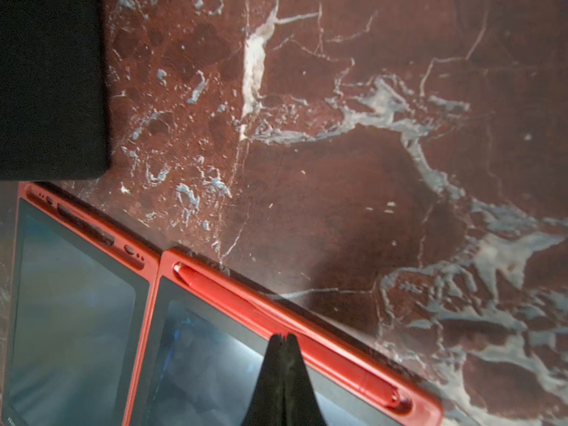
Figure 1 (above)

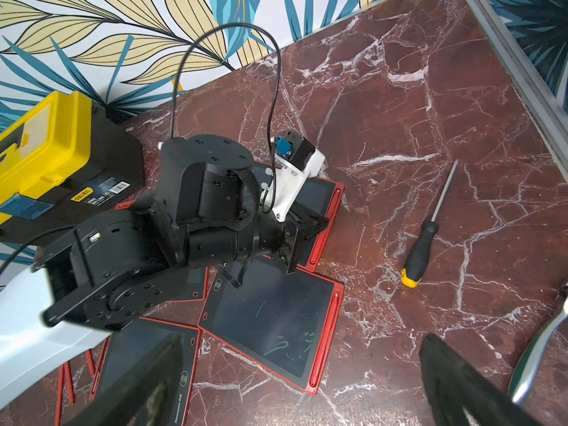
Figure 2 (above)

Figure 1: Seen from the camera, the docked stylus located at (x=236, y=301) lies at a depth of 0.12 metres.
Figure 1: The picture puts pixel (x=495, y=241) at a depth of 0.08 metres.
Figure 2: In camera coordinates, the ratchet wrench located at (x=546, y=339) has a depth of 0.24 metres.
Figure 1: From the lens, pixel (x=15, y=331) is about 0.20 metres away.
